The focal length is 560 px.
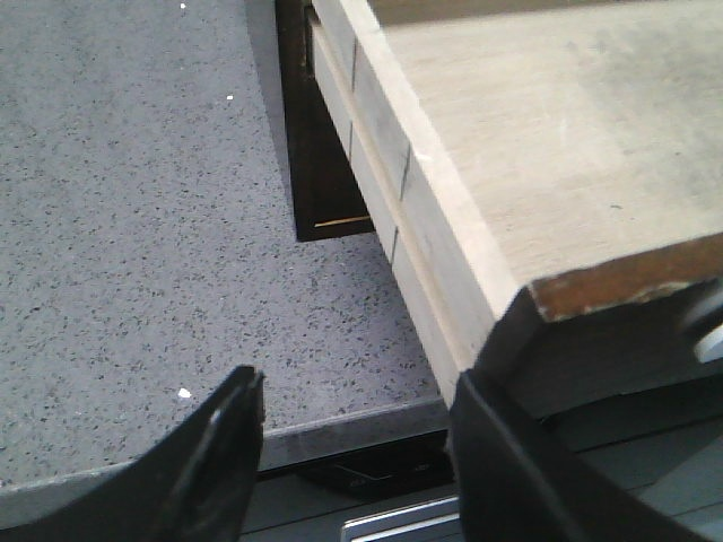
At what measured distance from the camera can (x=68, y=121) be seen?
413mm

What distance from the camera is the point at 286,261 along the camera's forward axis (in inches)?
13.30

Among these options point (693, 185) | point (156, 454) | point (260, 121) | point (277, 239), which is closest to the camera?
point (156, 454)

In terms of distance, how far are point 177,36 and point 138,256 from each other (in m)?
0.249

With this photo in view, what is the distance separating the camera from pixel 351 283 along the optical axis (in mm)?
329

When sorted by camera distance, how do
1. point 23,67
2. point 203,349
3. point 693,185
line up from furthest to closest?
point 23,67 > point 203,349 > point 693,185

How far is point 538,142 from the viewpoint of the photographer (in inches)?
9.33

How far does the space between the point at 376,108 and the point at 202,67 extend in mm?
335

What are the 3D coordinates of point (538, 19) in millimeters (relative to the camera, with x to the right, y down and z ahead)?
(91, -118, 290)

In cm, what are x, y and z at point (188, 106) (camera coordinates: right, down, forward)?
(-13.4, -10.9, 43.0)

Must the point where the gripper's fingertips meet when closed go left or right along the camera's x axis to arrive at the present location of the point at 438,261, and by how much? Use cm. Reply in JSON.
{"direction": "right", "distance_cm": 2.1}

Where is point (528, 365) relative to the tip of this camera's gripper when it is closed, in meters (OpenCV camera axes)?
(0.037, -0.007, 0.006)

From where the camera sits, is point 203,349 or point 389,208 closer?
point 389,208

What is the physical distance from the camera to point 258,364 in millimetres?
294

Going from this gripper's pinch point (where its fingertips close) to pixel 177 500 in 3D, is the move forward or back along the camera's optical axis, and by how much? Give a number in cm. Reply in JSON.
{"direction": "back", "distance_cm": 5.0}

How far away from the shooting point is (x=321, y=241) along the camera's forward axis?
34.9 centimetres

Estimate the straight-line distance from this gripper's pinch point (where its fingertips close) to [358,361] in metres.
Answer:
0.183

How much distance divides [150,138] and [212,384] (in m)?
0.206

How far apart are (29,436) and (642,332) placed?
0.886 feet

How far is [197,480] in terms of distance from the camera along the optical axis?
0.072 metres

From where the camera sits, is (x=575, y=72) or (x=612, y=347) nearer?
(x=612, y=347)

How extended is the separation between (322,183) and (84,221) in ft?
0.517

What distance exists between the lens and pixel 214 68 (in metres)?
0.465

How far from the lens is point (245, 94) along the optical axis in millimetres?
444

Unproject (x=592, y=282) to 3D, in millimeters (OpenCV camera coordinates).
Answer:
(44, 7, 107)

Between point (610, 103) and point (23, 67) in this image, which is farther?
point (23, 67)
